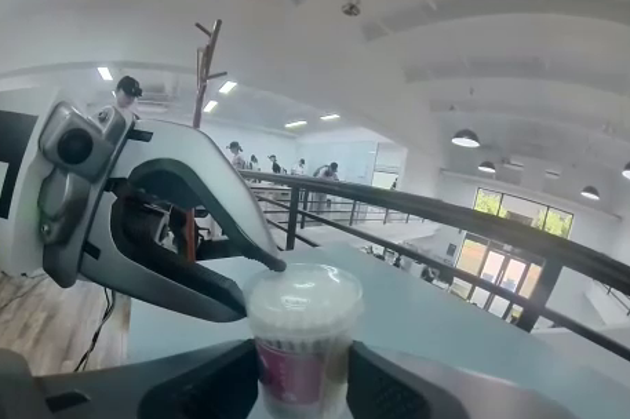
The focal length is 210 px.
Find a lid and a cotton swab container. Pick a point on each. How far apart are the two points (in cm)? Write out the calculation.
Lid: pixel (305, 294), depth ≈ 9.5 cm
Cotton swab container: pixel (299, 367), depth ≈ 7.9 cm
Offset in the image plane ≈ 2.8 cm
Depth offset = 9.5 - 7.9 = 1.6 cm
Straight-line distance = sqrt(offset in the image plane^2 + depth offset^2) = sqrt(2.8^2 + 1.6^2) = 3.2 cm
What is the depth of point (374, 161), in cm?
511.0
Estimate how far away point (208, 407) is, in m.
0.06
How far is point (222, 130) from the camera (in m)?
5.09
